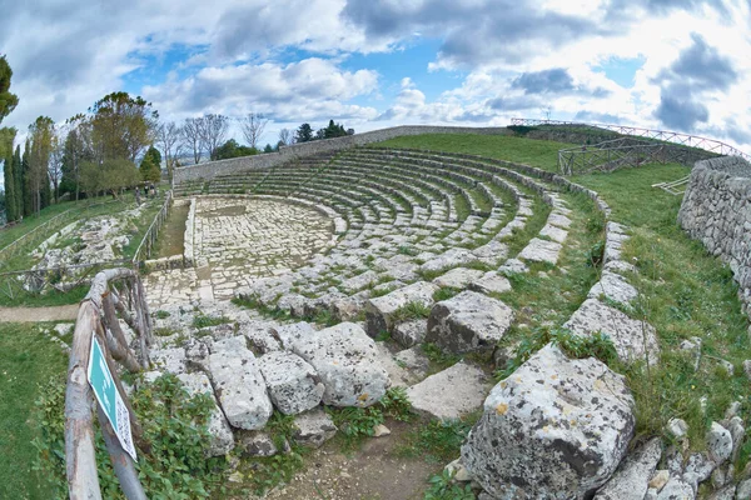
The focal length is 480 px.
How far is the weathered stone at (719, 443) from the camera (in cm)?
286.5
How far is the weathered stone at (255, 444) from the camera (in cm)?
358.8
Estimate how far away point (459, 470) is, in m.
3.273
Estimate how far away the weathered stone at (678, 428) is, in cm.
294.9
